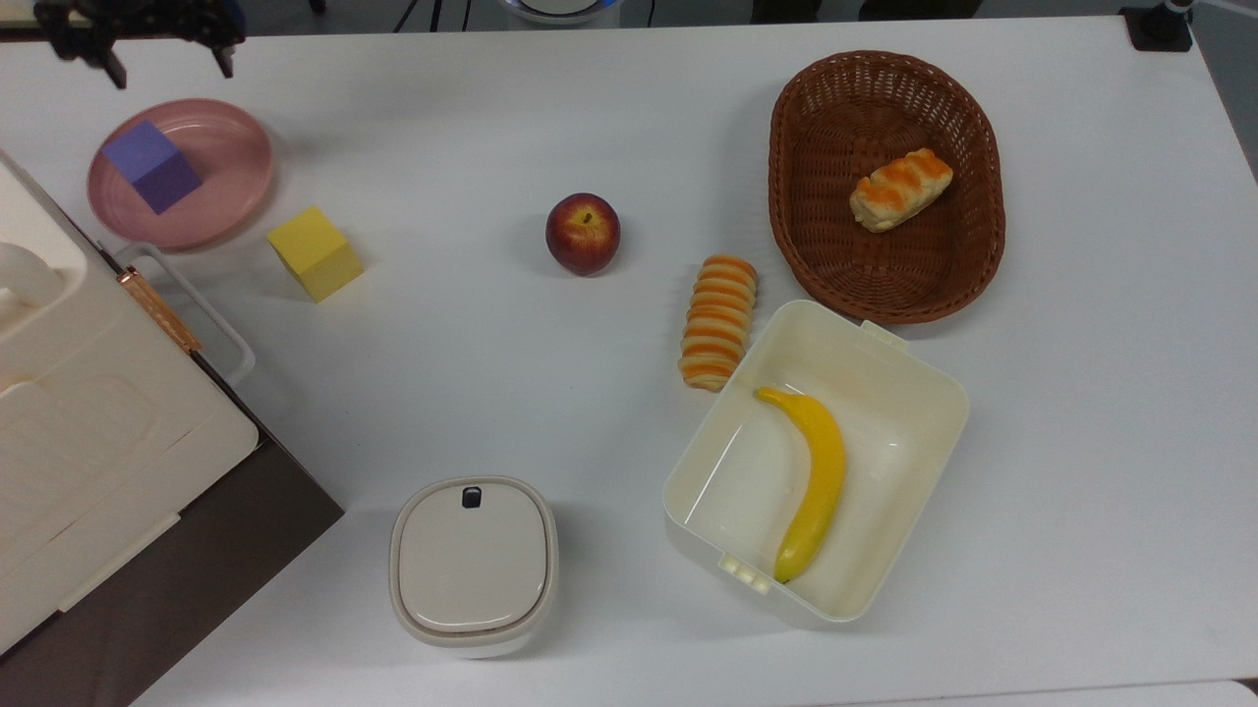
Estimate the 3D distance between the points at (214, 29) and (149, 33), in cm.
5.0
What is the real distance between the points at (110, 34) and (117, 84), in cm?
7.2
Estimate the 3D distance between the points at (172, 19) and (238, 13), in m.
0.054
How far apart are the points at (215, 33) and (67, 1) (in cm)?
10.6
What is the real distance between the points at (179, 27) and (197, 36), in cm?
1.5
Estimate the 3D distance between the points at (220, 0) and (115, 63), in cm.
13.6
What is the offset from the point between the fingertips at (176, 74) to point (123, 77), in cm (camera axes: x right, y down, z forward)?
-4.2, 0.6, -0.9
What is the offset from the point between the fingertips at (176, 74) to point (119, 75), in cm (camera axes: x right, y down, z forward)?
-4.0, 0.7, -1.9
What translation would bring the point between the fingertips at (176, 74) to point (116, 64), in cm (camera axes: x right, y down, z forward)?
-4.1, -0.2, -2.2
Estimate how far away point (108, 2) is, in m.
0.651
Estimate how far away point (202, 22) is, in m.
0.744
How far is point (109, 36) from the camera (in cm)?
70.8
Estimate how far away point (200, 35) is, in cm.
72.8
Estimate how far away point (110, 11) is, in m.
0.659
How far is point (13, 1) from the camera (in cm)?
58.4
